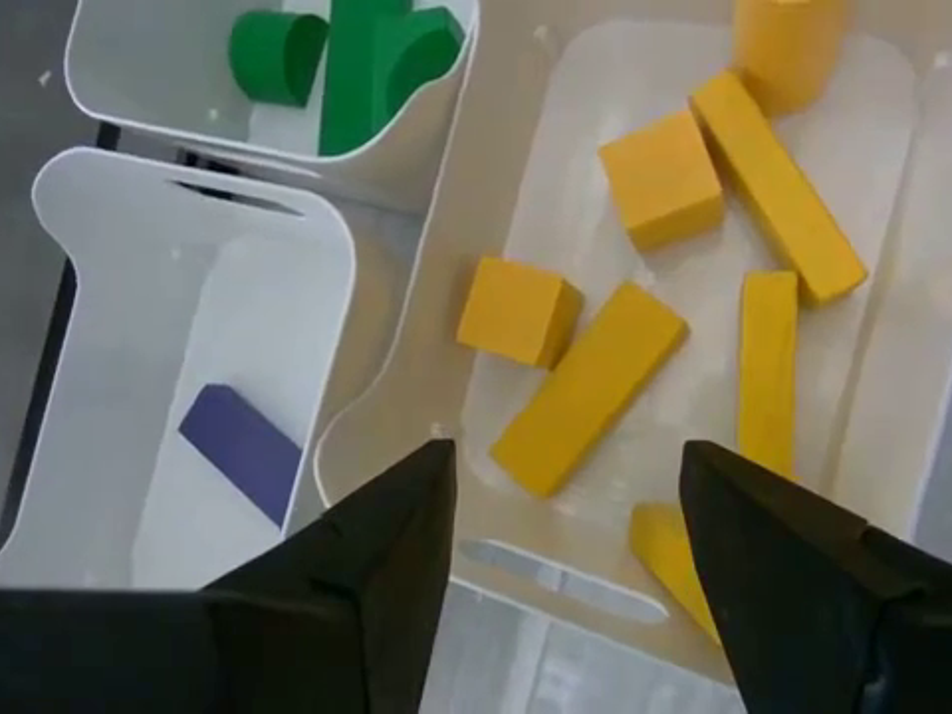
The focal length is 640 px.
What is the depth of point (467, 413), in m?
0.241
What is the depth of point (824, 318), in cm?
20.3
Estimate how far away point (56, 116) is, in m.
1.623
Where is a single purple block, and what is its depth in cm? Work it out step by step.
Position in the image: (240, 447)
Edges: (225, 475), (272, 424)
Size in pixels = sqrt((272 - 225)^2 + (475 - 424)^2) = 69 px
Physical size ≈ 2.7 cm
Distance from the camera = focal length * physical size / size in pixels = 640 * 2.7 / 69 = 25.0 cm
